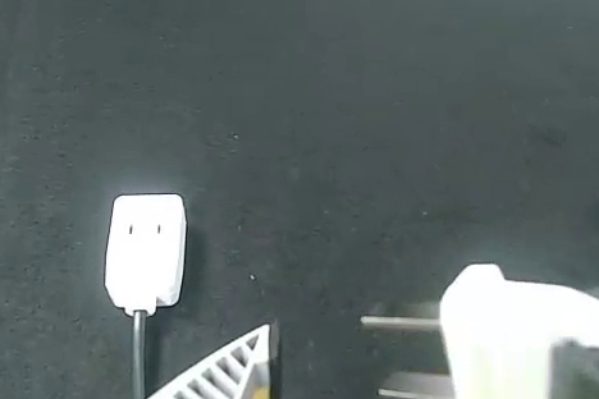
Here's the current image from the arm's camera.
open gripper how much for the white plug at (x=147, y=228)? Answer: Looks like 32 mm.
